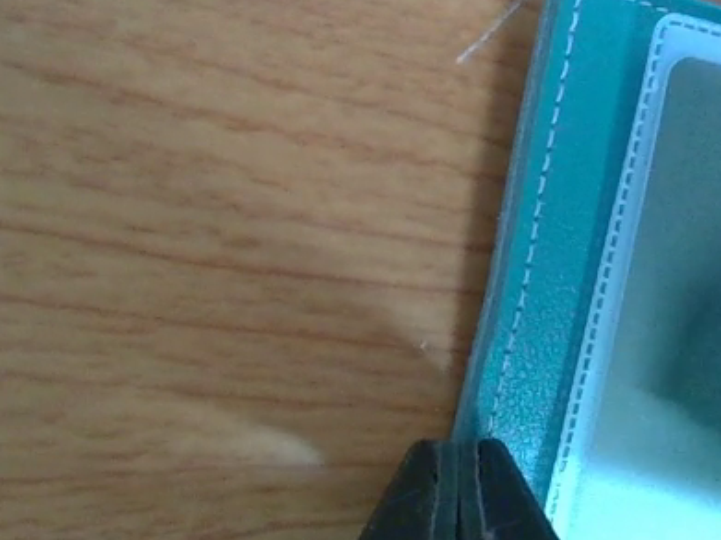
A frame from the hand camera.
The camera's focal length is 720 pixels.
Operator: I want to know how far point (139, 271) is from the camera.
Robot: Roughly 0.081 metres from the viewpoint.
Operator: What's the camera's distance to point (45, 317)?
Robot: Point (45, 317) sits about 0.079 metres away.
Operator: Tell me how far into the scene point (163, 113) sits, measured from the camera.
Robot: It's 0.079 metres away.
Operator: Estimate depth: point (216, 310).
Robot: 0.085 metres.
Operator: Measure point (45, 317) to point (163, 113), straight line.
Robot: Looks like 0.025 metres.
